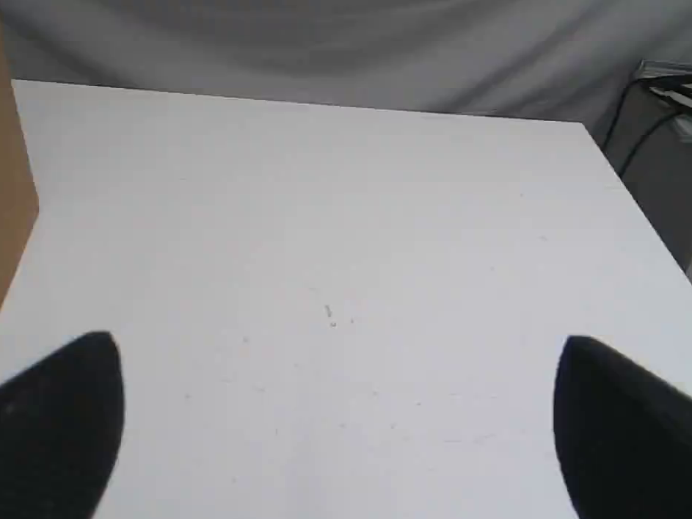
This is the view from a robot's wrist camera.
1. Tell me which of the point at x=588, y=153 and the point at x=29, y=352 is more distant from the lens. Answer in JSON.
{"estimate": "point at x=588, y=153"}
2. Which one's nearer, the point at x=497, y=321 or the point at x=644, y=200? Answer in JSON.
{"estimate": "point at x=497, y=321"}
3. What's the camera depth reading for the point at x=225, y=36, in centimeters? Answer in JSON.
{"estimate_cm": 109.9}
4. In this picture, how far from the camera is the point at x=551, y=213, in centimeters? Answer in JSON.
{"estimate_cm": 54.0}
5. please estimate depth for the point at x=618, y=87
Measure in centimeters. Answer in JSON.
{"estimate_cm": 123.0}
